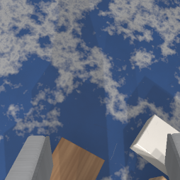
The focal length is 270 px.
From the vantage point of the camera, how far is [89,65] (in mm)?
327

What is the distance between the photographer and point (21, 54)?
319mm

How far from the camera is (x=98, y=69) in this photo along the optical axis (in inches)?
12.86

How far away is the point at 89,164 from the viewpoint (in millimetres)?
239

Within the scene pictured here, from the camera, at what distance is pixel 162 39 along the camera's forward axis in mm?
358

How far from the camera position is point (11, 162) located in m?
0.273
